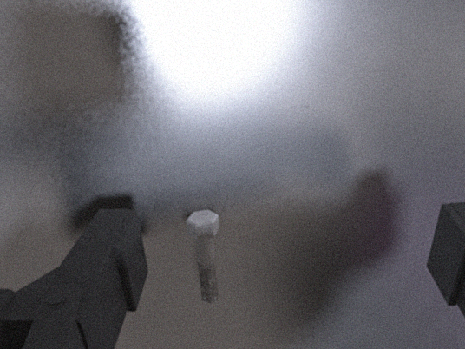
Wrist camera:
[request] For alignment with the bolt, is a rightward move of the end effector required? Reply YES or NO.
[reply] NO.
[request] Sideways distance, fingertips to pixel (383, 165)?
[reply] Right: 0.039 meters.
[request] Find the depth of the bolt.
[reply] 0.119 meters.
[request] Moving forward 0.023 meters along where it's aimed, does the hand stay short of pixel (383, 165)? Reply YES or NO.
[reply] YES.
